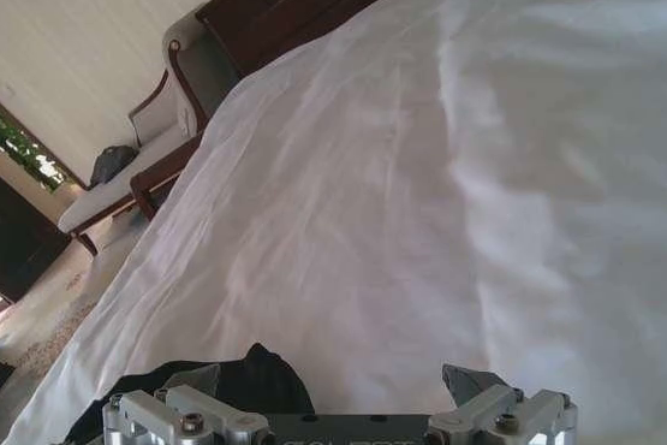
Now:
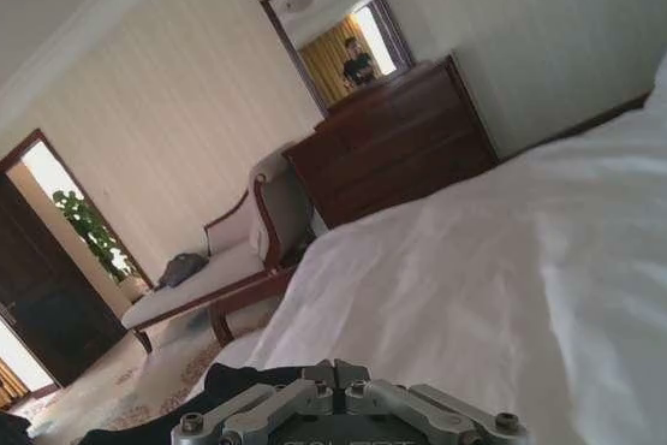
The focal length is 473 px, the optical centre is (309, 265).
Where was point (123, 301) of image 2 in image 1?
[58, 207]
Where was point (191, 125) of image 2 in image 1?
out of view
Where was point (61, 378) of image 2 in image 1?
[10, 294]
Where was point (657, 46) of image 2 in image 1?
out of view
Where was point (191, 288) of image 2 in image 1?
[125, 180]
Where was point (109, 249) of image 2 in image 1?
[34, 156]
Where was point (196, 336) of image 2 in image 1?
[139, 231]
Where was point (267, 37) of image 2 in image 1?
out of view
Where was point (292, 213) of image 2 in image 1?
[218, 86]
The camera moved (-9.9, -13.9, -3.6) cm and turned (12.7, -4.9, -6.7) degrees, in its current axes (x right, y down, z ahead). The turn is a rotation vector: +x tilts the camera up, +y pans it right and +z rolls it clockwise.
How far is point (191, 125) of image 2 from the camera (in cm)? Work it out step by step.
Match in image 1: out of view, so can't triangulate
Estimated depth ~ 366.6 cm
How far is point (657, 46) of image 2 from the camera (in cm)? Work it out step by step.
Match in image 1: out of view, so can't triangulate
Estimated depth ~ 260.4 cm
